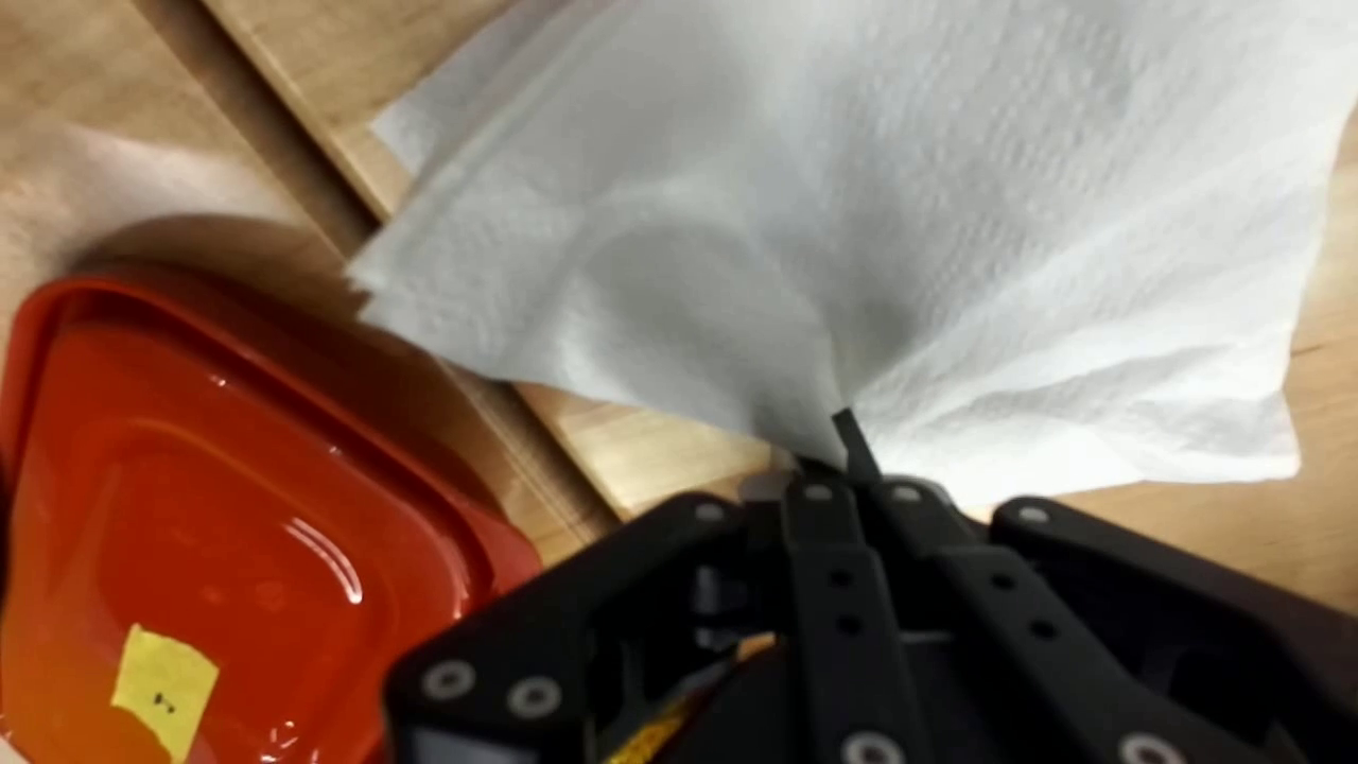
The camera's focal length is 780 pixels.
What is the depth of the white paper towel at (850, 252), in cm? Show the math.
True size ≈ 16.9 cm
Edges: (366, 252), (1316, 252)
Apparent size = 1316 - 366 = 950 px
Distance = focal length × true size / apparent size = 780 × 16.9 / 950 = 13.9 cm
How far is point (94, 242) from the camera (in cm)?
15.1
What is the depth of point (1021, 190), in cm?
12.9
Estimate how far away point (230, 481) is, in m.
0.158
